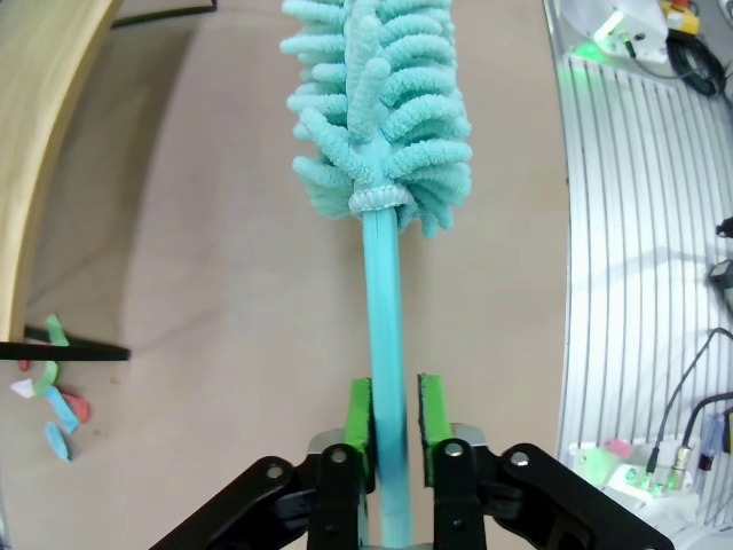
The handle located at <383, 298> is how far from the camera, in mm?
116 millimetres
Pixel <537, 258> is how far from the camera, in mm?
358 millimetres
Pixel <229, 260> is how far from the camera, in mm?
351 millimetres
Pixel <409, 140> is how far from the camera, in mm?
116 millimetres
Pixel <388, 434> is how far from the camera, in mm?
121 millimetres
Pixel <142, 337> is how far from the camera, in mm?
339 millimetres
